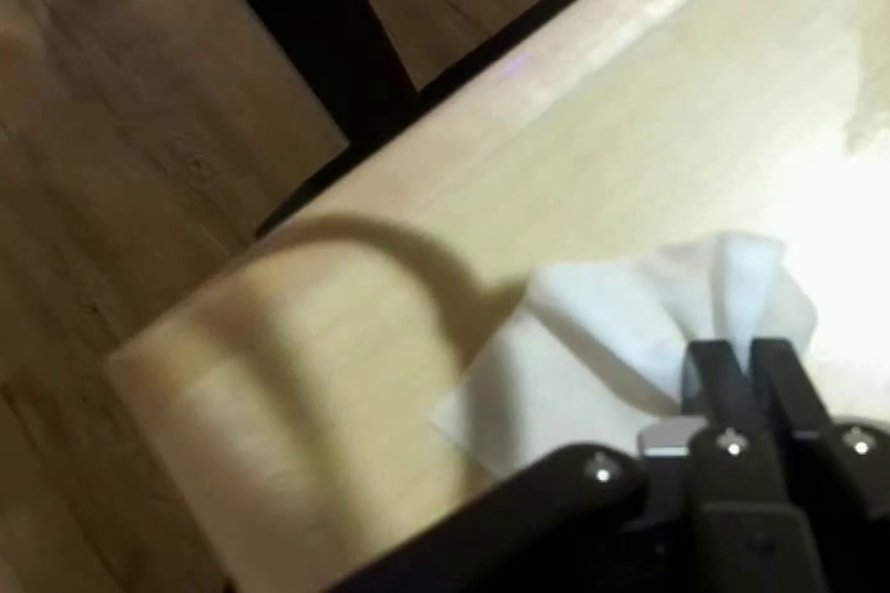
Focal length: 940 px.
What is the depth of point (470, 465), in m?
0.178
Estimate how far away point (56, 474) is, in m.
1.014
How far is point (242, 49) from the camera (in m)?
1.155
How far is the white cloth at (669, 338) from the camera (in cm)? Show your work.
Actual span ~ 7.2 cm
Edges: (448, 395), (814, 302)
Span in the image = sqrt((814 - 448)**2 + (395 - 302)**2) = 378 px
Distance = focal length * actual span / span in the image = 940 * 7.2 / 378 = 17.9 cm
